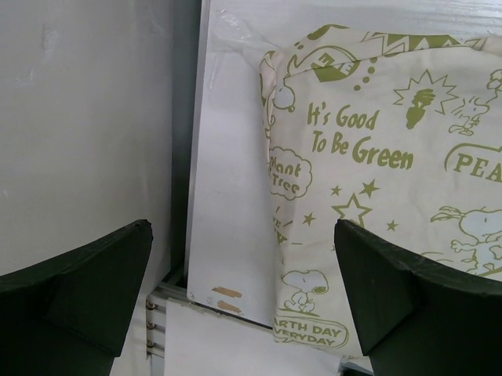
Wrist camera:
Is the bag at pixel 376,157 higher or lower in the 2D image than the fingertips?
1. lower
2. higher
2
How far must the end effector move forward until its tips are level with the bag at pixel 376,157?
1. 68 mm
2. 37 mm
1
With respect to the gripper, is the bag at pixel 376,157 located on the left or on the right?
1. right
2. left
1
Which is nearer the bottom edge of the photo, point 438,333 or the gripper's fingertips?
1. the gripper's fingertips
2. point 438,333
2
